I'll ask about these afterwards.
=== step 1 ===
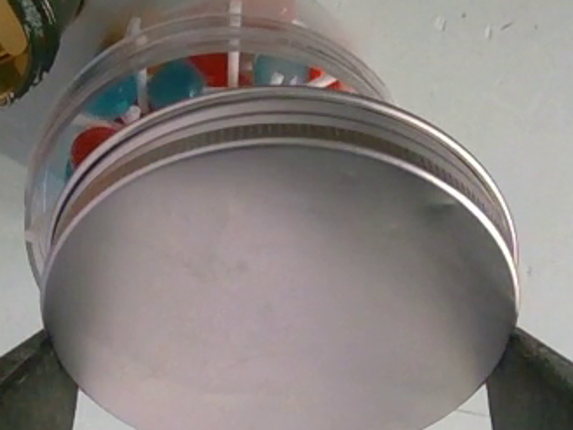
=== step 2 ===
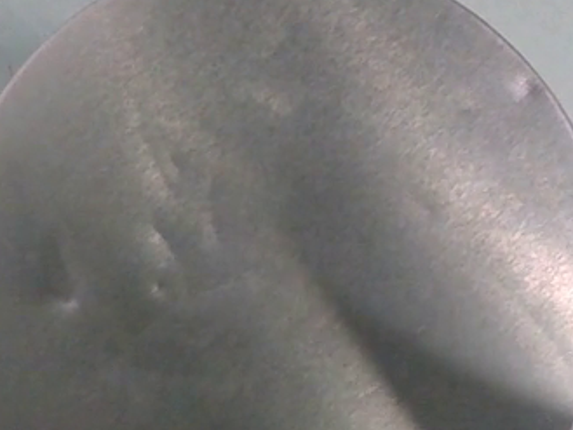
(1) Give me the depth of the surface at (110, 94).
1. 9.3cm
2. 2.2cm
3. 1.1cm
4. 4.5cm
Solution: 1
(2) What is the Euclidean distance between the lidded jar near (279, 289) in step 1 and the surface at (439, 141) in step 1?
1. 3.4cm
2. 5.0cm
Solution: 1
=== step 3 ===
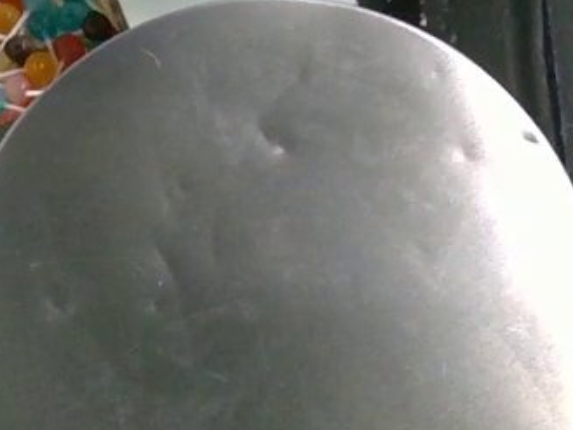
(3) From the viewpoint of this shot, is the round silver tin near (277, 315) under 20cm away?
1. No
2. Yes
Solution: 2
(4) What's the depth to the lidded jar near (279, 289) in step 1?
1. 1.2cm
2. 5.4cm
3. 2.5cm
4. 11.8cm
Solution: 4
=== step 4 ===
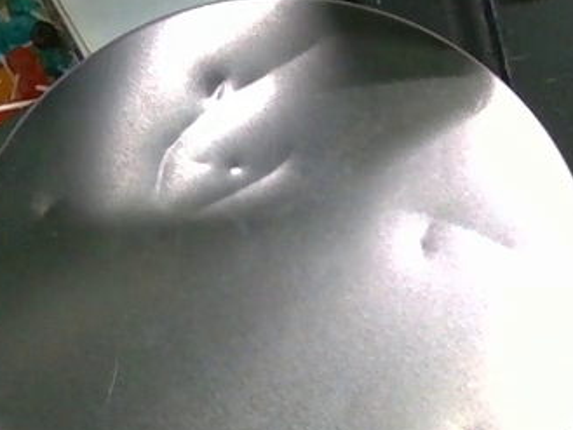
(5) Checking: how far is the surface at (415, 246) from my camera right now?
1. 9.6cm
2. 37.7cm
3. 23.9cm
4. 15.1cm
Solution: 1
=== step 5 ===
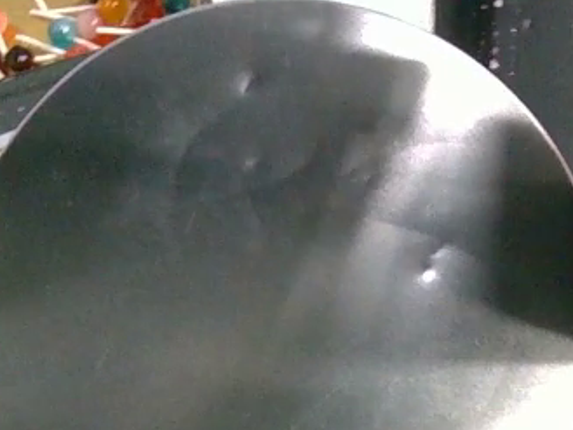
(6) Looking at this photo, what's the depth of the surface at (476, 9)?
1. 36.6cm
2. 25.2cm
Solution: 1
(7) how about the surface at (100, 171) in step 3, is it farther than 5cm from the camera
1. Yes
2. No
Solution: 1
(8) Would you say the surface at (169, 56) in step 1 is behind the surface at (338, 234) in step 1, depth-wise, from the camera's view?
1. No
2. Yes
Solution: 2
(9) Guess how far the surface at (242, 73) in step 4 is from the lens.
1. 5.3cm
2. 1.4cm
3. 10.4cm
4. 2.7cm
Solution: 3
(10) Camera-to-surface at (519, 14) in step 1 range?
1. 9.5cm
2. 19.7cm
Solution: 2
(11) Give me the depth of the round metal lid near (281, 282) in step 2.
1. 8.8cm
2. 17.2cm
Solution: 1
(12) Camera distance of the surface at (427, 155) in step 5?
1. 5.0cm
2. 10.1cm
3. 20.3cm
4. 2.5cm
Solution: 2
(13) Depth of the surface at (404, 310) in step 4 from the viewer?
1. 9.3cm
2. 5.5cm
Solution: 1
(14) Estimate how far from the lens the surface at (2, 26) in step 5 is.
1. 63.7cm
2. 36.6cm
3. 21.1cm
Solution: 2
